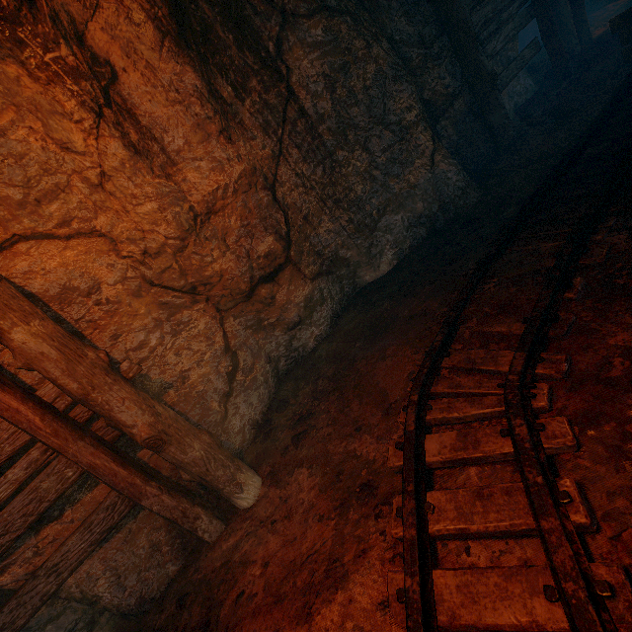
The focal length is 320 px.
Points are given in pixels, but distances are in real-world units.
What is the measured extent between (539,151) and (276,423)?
216 inches

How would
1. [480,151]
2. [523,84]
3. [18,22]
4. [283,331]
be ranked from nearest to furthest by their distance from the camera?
1. [18,22]
2. [283,331]
3. [480,151]
4. [523,84]

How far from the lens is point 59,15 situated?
2.46 metres

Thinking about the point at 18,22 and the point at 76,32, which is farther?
the point at 76,32

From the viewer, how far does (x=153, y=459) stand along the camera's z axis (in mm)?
3273

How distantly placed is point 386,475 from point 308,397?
1569 millimetres

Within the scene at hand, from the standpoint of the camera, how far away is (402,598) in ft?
5.49

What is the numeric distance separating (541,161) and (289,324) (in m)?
4.36

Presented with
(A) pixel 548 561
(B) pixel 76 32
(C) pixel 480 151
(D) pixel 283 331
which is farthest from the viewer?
(C) pixel 480 151

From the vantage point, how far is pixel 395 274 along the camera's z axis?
4887 millimetres

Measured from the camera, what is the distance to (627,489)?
1.56 metres

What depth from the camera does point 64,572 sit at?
262 centimetres

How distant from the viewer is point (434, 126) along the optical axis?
548 centimetres

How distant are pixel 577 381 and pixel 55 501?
4.02 m

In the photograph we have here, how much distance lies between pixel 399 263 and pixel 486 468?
11.5ft

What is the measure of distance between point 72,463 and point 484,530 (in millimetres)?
3083

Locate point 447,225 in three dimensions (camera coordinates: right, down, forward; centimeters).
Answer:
(203, -139, 487)

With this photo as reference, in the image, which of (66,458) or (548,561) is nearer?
(548,561)

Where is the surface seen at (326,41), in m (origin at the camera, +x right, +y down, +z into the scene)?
(0.13, -3.53, 4.07)

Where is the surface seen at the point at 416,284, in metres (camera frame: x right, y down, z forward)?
(1.32, -0.41, 4.18)

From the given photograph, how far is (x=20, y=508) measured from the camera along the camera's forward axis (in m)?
2.48

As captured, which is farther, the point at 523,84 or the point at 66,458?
the point at 523,84

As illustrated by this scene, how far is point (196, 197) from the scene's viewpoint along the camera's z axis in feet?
11.0
